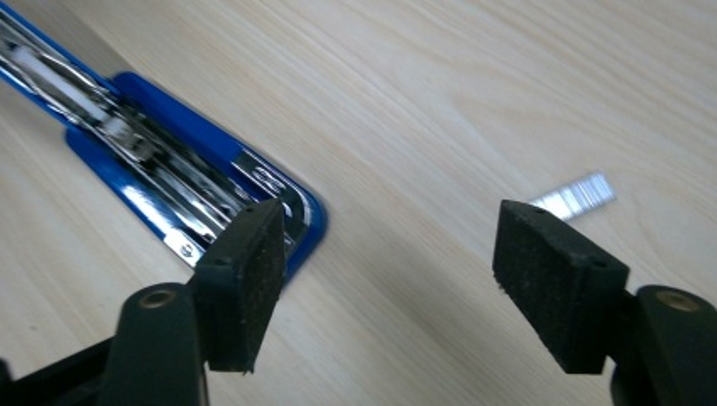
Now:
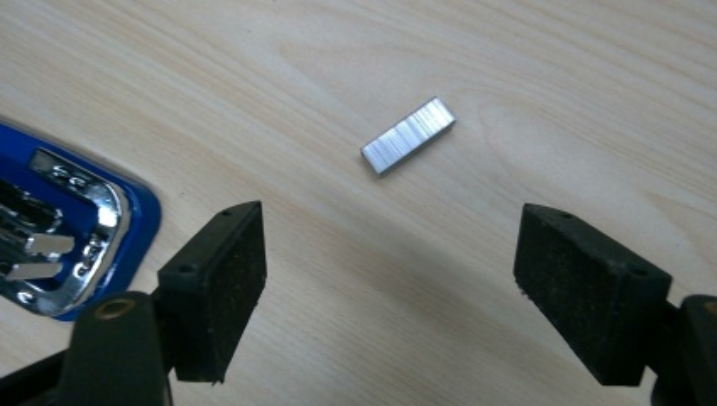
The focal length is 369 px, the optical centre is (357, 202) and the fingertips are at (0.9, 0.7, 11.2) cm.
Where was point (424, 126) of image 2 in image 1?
[584, 194]
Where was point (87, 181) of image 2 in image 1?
[275, 183]
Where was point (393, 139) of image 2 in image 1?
[552, 201]
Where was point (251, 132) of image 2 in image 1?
[419, 169]
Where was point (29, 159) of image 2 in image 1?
[235, 157]
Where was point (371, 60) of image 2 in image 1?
[537, 126]
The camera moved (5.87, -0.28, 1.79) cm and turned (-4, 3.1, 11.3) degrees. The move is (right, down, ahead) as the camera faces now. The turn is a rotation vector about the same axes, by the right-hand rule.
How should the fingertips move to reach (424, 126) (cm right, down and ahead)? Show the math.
In image 1: (584, 194)
Lens distortion: small
Without the rotation = (584, 194) rotated by (4, -3.1, -11.3) degrees = (551, 127)
Disparity in x = 551 - 424 = 127 px
Pixels from centre = 551 - 357 = 194 px
Depth = (focal length * move right - pixels from centre * move ahead) / disparity = (369 * 5.87 - 194 * 1.79) / 127 = (2166.03 - 347.26) / 127 = 1818.77 / 127 = 14.3 cm
Right of the camera = (x - centre x) * depth / focal length = (424 - 357) * 14.3 / 369 = 2.6 cm
Down from the camera = (y - centre y) * depth / focal length = (126 - 202) * 14.3 / 369 = -2.9 cm
From the fingertips = (right, down, depth) - fingertips = (2.6, -2.9, 14.3) - (0.9, 0.7, 11.2) = (1.7, -3.6, 3.1) cm
Is that point where the fingertips would close? no
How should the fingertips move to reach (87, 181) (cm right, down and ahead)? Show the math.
In image 1: (275, 183)
Lens distortion: small
Without the rotation = (275, 183) rotated by (4, -3.1, -11.3) degrees = (249, 176)
Disparity in x = 249 - 87 = 162 px
Pixels from centre = 249 - 357 = -108 px
Depth = (focal length * move right - pixels from centre * move ahead) / disparity = (369 * 5.87 - (-108) * 1.79) / 162 = (2166.03 - (-193.32)) / 162 = 2359.35 / 162 = 14.6 cm
Right of the camera = (x - centre x) * depth / focal length = (87 - 357) * 14.6 / 369 = -10.7 cm
Down from the camera = (y - centre y) * depth / focal length = (181 - 202) * 14.6 / 369 = -0.8 cm
From the fingertips = (right, down, depth) - fingertips = (-10.7, -0.8, 14.6) - (0.9, 0.7, 11.2) = (-11.6, -1.5, 3.4) cm
Is that point where the fingertips would close? no
